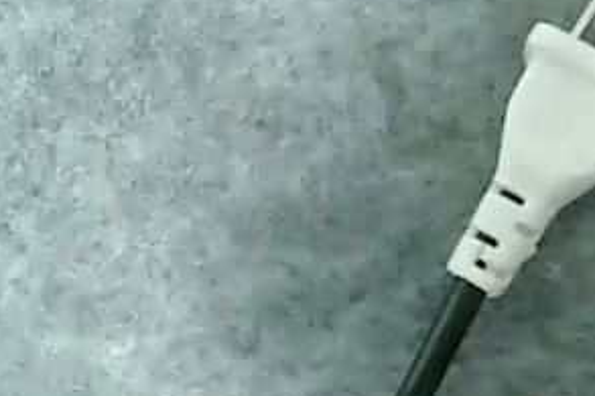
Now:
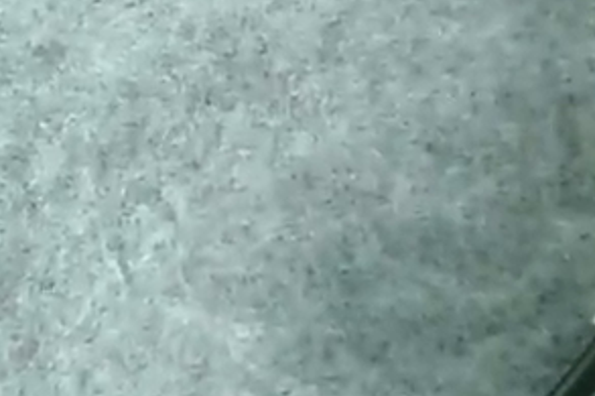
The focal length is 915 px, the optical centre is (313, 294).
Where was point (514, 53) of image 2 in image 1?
[323, 10]
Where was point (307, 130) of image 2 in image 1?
[136, 133]
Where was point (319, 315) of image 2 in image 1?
[186, 317]
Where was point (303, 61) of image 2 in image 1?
[118, 63]
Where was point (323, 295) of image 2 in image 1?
[186, 296]
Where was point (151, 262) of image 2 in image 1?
[12, 298]
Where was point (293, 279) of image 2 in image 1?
[153, 286]
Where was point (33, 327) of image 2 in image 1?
out of view
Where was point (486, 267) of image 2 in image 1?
[338, 233]
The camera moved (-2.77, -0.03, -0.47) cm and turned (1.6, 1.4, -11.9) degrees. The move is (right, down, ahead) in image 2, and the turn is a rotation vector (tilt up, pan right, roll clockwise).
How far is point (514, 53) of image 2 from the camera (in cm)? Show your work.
Same point in image 1: (323, 10)
Lens distortion: small
Without the rotation = (323, 10) rotated by (-1.6, -1.4, 11.9) degrees = (356, 44)
Parallax in x = 356 - 514 = -158 px
Pixels from centre = 356 - 313 = 43 px
Depth = (focal length × move right - pixels from centre × move ahead) / parallax = (915 × (-2.77) - 43 × (-0.47)) / (-158) = (-2534.55 - (-20.21)) / (-158) = -2514.34 / (-158) = 15.9 cm
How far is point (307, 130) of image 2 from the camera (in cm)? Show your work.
Same point in image 1: (136, 133)
Lens distortion: small
Without the rotation = (136, 133) rotated by (-1.6, -1.4, 11.9) degrees = (148, 123)
Parallax in x = 148 - 307 = -159 px
Pixels from centre = 148 - 313 = -165 px
Depth = (focal length × move right - pixels from centre × move ahead) / parallax = (915 × (-2.77) - (-165) × (-0.47)) / (-159) = (-2534.55 - 77.55) / (-159) = -2612.1 / (-159) = 16.4 cm
